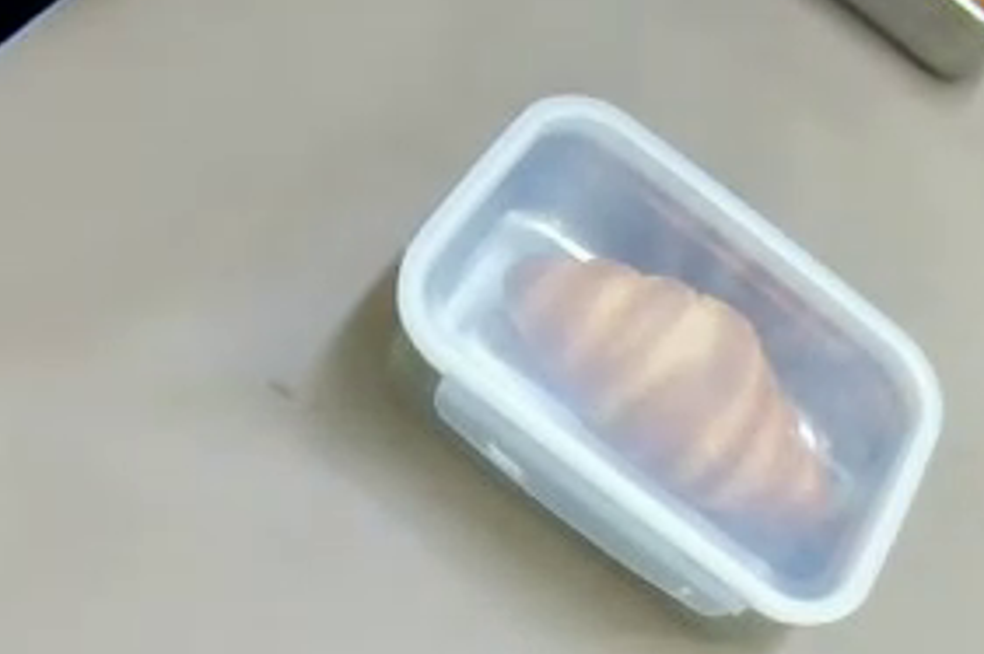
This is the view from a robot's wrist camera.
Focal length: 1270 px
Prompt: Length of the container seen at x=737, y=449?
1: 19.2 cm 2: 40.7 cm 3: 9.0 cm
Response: 1

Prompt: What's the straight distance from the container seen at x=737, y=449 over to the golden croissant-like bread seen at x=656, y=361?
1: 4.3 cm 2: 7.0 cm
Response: 1

